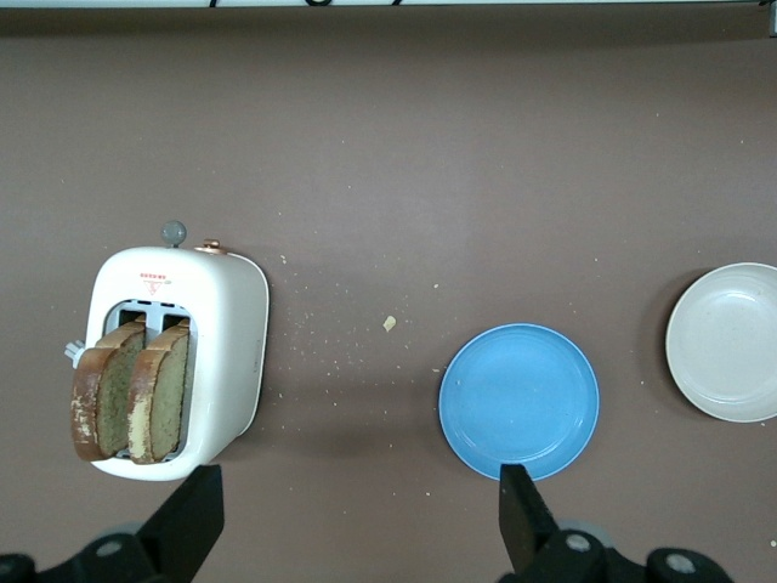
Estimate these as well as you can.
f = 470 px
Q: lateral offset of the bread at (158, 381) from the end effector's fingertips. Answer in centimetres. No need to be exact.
left: 18

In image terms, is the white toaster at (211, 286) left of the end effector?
Yep

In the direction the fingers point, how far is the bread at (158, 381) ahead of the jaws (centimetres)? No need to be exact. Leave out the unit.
21

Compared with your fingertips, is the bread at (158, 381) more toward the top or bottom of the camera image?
Top

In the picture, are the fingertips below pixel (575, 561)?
Nope

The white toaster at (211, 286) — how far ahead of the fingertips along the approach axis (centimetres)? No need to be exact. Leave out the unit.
28

